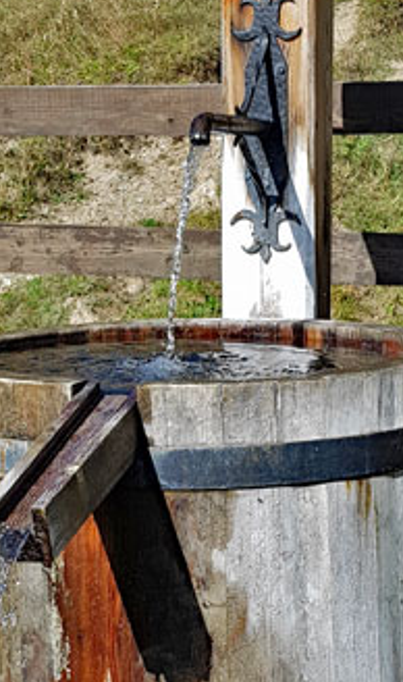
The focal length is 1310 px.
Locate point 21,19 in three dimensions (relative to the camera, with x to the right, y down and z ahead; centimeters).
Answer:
(-166, -296, 1218)

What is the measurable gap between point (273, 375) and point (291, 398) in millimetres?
519

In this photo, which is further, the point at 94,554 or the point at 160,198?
the point at 160,198

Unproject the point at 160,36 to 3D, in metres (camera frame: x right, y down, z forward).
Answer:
(-0.35, -2.64, 11.43)

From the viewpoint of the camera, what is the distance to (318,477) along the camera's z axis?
8.01 feet

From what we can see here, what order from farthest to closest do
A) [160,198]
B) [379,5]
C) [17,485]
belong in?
[379,5] → [160,198] → [17,485]

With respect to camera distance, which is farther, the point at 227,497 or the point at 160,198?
the point at 160,198

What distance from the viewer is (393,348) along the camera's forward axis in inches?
124

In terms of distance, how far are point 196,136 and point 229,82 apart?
73 cm

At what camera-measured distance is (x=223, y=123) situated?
12.1 ft

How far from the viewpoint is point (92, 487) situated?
7.24 ft

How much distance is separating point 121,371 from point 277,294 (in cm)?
120

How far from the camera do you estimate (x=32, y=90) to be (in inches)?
193

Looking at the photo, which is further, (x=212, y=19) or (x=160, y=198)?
(x=212, y=19)

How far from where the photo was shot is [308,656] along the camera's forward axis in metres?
2.49

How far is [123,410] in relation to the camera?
234 centimetres

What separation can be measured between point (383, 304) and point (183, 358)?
4404mm

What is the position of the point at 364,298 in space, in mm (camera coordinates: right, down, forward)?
(939, -245, 7563)

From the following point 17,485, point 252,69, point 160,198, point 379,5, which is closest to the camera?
point 17,485

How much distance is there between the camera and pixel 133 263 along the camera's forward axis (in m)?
5.14

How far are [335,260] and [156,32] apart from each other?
713 centimetres

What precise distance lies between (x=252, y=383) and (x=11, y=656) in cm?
72

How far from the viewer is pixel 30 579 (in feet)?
8.22
